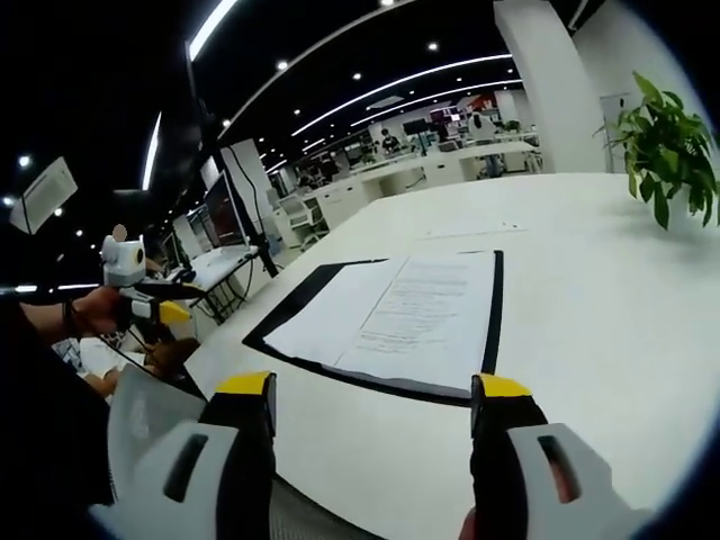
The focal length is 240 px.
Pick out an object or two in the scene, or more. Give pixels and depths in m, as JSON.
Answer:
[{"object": "folder", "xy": [496, 311], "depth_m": 0.293}]

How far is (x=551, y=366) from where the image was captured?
0.188 metres

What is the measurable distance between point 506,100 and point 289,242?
21.831ft

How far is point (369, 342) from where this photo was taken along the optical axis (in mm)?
325

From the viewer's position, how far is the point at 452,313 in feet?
1.034

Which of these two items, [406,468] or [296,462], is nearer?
[406,468]

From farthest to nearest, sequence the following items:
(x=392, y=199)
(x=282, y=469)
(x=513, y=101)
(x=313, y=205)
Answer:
(x=513, y=101), (x=313, y=205), (x=392, y=199), (x=282, y=469)

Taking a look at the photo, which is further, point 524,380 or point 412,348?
point 412,348

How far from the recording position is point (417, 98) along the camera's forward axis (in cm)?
480.1

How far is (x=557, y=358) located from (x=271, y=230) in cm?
441.9

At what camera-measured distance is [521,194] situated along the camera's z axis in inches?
25.49

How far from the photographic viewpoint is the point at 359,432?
8.52 inches

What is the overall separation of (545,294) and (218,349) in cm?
66.7

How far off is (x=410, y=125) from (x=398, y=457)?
6.057m

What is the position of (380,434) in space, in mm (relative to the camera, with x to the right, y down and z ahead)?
(12, 165, 206)

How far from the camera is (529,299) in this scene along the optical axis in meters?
0.285

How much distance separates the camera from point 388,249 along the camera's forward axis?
61.5 cm

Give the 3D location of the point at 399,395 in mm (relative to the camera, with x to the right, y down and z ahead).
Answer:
(35, 136, 244)
